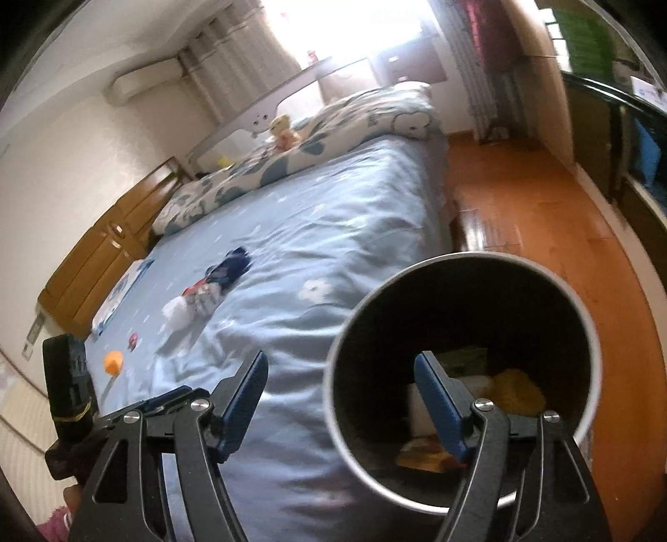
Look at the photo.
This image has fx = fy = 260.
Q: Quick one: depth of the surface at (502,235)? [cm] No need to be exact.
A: 92 cm from the camera.
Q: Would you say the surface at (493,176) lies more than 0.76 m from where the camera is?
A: yes
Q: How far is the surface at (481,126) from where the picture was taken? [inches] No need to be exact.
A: Its depth is about 57 in.
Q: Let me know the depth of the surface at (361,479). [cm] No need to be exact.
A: Close to 12 cm.
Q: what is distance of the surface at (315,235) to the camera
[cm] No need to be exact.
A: Maybe 42 cm.
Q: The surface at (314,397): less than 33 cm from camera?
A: yes
